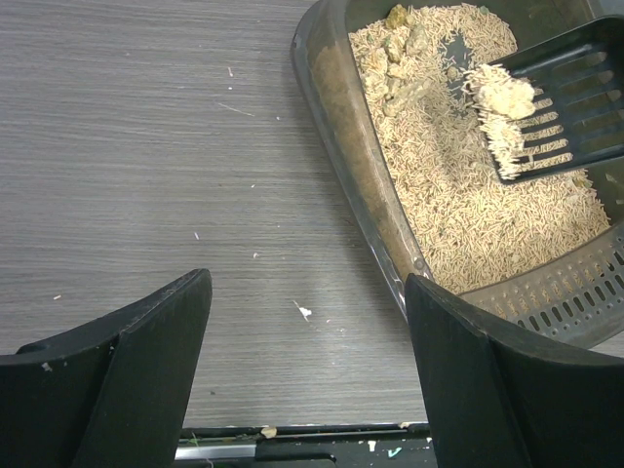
For alignment with the black slotted scoop seen at (575,68), the direction of travel is right.
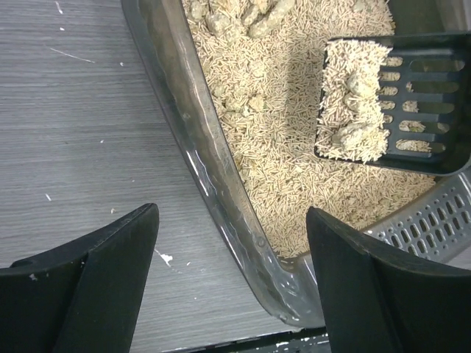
For alignment with the black slotted scoop seen at (436,65), the direction of travel is right.
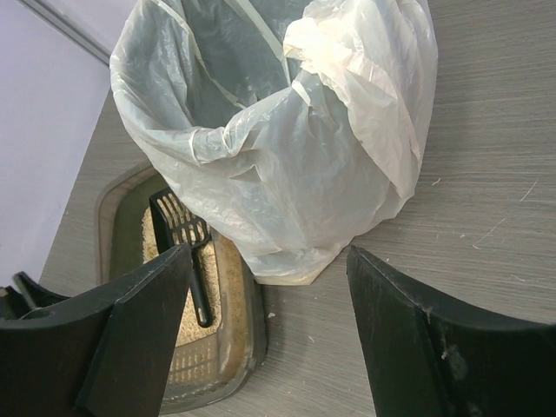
For alignment with the black slotted scoop seen at (176,226), the direction of travel is left.
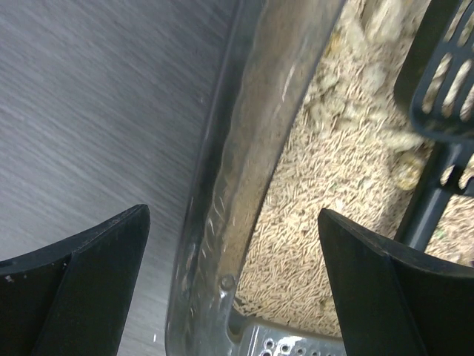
For alignment with the black slotted scoop seen at (420,96), the direction of travel is right.
